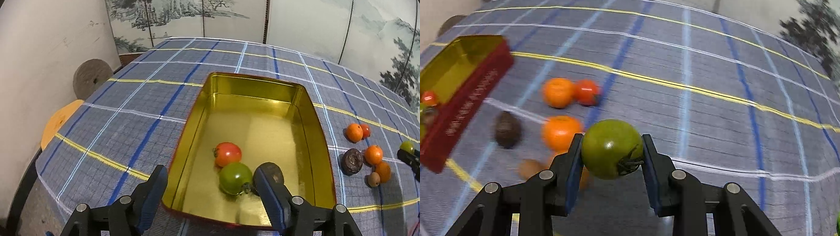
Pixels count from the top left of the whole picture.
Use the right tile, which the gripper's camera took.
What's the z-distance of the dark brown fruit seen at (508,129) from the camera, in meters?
About 0.17 m
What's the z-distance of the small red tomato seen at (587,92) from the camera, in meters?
About 0.21 m
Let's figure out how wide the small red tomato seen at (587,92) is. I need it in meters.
About 0.03 m
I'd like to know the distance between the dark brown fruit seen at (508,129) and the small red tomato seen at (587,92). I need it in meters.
About 0.10 m
